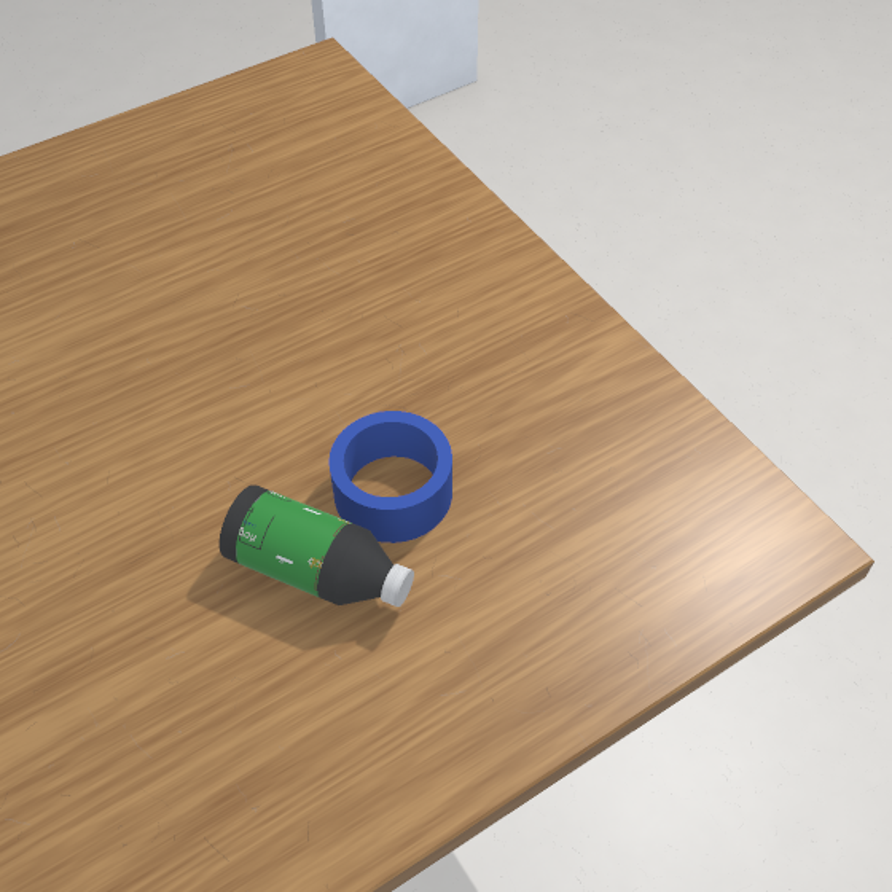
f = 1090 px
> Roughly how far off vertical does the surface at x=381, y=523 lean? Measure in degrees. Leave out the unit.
0
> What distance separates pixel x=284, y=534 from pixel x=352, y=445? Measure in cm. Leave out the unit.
11.2
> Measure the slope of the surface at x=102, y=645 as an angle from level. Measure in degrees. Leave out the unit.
0
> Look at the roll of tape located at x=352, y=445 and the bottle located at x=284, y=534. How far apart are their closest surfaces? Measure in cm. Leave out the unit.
1.3
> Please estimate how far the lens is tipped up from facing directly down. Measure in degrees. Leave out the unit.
37
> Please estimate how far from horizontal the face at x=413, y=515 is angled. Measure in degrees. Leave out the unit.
90
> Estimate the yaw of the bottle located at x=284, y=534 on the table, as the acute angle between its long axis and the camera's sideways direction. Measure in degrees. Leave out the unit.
25
